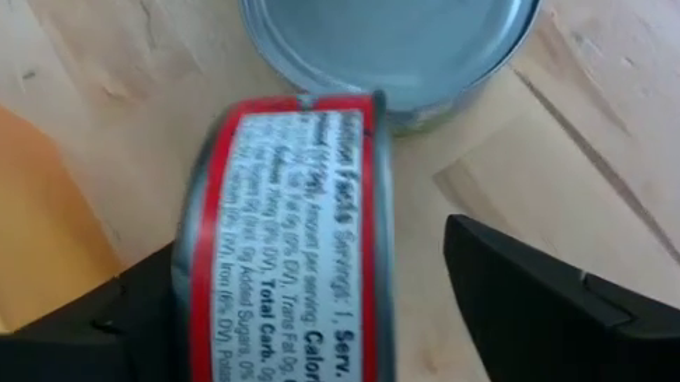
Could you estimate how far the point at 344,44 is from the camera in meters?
0.122

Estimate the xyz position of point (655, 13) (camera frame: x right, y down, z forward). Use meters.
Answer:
(0.103, -0.058, 0.154)

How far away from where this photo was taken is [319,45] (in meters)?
0.123

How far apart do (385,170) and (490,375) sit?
0.048m

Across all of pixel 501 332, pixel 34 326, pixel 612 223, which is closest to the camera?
pixel 34 326

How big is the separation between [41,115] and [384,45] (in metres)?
0.132

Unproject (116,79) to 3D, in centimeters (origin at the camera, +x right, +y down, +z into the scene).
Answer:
(-8.4, -4.2, 16.4)

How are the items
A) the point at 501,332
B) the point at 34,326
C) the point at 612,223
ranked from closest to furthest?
the point at 34,326, the point at 501,332, the point at 612,223

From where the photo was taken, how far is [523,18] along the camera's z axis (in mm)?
123

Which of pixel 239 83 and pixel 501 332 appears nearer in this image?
pixel 501 332

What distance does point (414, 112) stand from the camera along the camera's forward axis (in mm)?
123

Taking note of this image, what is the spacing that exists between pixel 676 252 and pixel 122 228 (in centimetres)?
17.6

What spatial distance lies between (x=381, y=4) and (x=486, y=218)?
0.240 feet

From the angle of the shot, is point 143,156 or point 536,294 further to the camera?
point 143,156

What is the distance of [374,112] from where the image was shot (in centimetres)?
8.4

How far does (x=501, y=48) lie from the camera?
123mm

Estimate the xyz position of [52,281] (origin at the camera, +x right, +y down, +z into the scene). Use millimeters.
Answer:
(-77, 24, 117)

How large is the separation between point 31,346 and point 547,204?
143 millimetres

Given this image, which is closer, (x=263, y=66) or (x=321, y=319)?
(x=321, y=319)

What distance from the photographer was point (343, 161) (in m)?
0.075

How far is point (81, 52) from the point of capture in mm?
166

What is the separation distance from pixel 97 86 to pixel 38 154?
0.109 ft

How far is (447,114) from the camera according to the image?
5.96 inches
